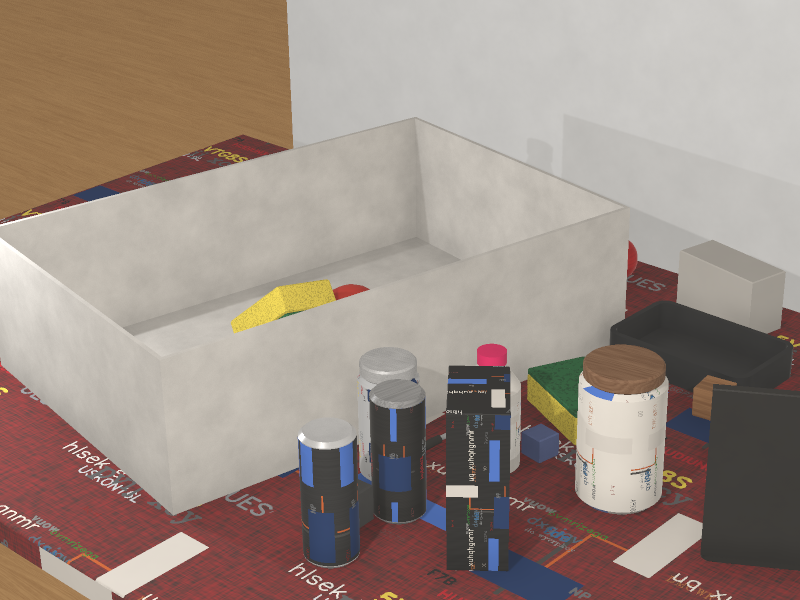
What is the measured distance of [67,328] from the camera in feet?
5.541

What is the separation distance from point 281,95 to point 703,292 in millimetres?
3478

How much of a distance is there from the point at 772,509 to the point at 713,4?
2.711 ft

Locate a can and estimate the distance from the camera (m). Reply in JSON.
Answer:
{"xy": [329, 492], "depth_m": 1.471}

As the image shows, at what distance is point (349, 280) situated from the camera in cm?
207.6

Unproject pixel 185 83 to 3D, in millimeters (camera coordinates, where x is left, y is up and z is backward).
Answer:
(708, 715, -5414)

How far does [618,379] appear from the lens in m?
1.524

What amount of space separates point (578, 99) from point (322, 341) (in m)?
0.771

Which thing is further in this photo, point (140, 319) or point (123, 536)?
point (140, 319)

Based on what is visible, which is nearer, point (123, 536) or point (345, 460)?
point (345, 460)

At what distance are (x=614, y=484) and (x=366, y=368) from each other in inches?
10.34

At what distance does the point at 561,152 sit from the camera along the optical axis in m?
2.310

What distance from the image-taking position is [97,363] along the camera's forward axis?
5.408 ft

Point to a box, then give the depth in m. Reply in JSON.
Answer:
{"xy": [478, 468], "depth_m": 1.456}

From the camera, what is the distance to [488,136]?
7.857ft

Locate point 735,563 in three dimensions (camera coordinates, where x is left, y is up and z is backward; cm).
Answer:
(-30.8, -24.2, -150.4)

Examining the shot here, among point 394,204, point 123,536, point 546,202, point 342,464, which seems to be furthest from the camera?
point 394,204

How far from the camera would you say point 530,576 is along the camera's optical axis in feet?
4.902

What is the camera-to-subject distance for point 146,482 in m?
1.628
